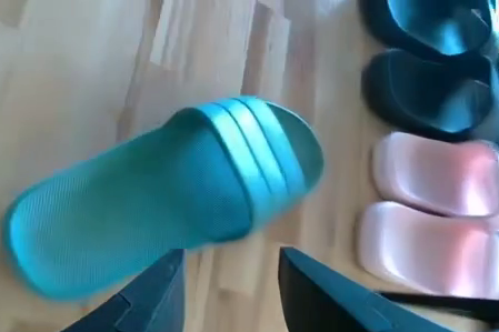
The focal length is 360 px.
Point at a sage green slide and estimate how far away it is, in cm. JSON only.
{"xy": [193, 183], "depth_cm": 25.3}
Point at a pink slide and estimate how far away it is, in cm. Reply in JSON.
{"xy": [453, 179], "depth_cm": 43.5}
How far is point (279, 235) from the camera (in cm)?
32.9
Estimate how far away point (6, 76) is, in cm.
24.1
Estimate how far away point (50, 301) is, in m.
0.23
